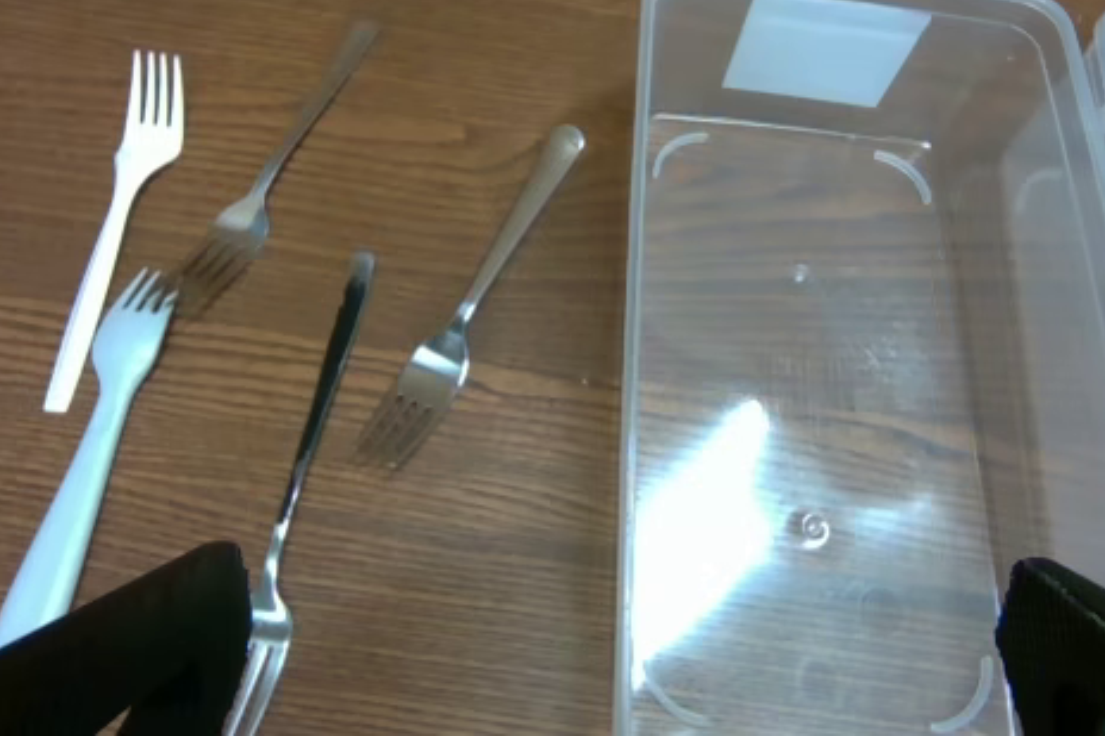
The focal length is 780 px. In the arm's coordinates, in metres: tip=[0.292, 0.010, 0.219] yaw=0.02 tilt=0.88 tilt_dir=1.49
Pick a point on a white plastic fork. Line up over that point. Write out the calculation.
White plastic fork: pixel (158, 108)
Where the gripper would land: (552, 626)
Gap right in the image ≈ -0.200 m
Gap up in the image ≈ 0.229 m
Image right, in the arm's axes = (cos(yaw), sin(yaw)) = (cos(0.02), sin(0.02)) = (1.000, 0.020)
Image up, in the arm's axes = (-sin(yaw), cos(yaw)) = (-0.020, 1.000)
Move = gap right × image right + gap up × image up = -0.200 × (1.000, 0.020) + 0.229 × (-0.020, 1.000) = (-0.205, 0.225) m
Target = tip + move = (0.292, 0.010) + (-0.205, 0.225) = (0.087, 0.235) m
Length of the move = √((-0.205)² + 0.225²) = 0.304 m
Lined up before the move (within 0.02 m)? 0.304 ≥ 0.02, so no
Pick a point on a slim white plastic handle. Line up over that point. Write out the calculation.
Slim white plastic handle: pixel (84, 320)
Where the gripper would land: (552, 626)
Gap right in the image ≈ -0.205 m
Gap up in the image ≈ 0.118 m
Image right, in the arm's axes = (cos(yaw), sin(yaw)) = (cos(0.02), sin(0.02)) = (1.000, 0.020)
Image up, in the arm's axes = (-sin(yaw), cos(yaw)) = (-0.020, 1.000)
Move = gap right × image right + gap up × image up = -0.205 × (1.000, 0.020) + 0.118 × (-0.020, 1.000) = (-0.207, 0.114) m
Target = tip + move = (0.292, 0.010) + (-0.207, 0.114) = (0.085, 0.124) m
Length of the move = √((-0.207)² + 0.114²) = 0.236 m
Lined up before the move (within 0.02 m)? 0.236 ≥ 0.02, so no
